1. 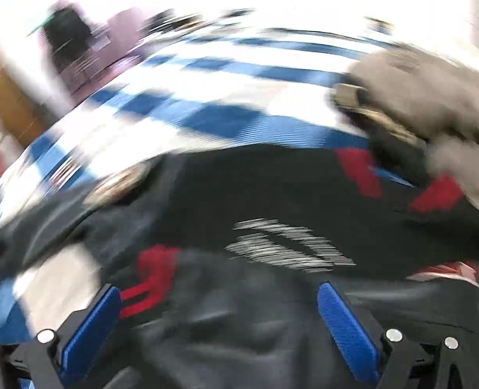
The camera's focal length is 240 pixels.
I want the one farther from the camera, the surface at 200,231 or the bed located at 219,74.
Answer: the bed located at 219,74
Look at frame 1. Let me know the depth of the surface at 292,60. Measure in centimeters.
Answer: 72.8 cm
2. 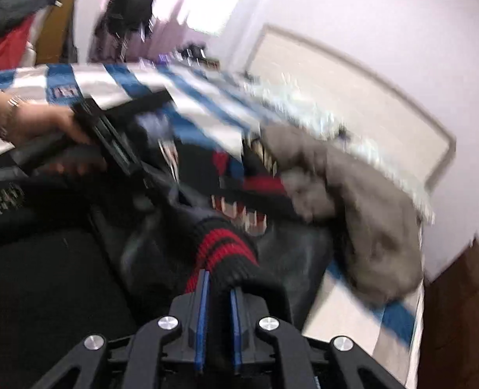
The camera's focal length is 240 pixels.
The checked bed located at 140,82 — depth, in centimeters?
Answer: 93.5 cm
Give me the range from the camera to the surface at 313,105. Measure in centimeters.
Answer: 156.6 cm
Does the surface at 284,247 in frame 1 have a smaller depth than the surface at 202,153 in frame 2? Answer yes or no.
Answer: yes
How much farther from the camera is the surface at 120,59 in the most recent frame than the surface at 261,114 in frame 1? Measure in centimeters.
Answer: 197.4 cm
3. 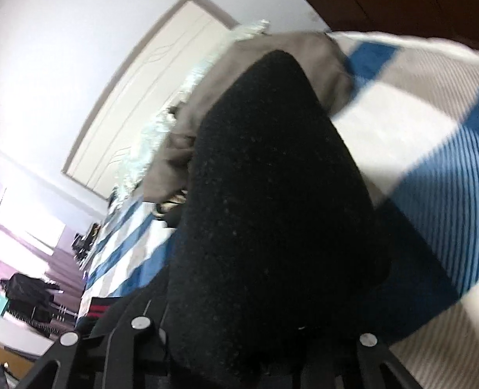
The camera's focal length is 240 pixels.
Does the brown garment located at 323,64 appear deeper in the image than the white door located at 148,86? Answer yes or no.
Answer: no
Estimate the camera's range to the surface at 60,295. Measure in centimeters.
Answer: 259.7 cm
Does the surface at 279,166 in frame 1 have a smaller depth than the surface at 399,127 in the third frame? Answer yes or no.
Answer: no
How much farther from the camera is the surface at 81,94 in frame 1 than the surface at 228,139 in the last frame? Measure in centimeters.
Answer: 219.6 cm
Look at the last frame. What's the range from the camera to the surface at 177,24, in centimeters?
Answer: 129.8 cm
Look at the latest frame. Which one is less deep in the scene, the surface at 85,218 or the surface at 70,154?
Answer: the surface at 70,154
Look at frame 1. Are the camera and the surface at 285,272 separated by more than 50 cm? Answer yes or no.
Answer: no
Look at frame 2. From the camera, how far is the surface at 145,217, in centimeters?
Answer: 23.8 cm
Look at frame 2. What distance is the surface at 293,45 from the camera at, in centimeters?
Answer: 167.2 cm
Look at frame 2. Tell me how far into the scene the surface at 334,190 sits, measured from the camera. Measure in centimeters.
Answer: 48.6 cm
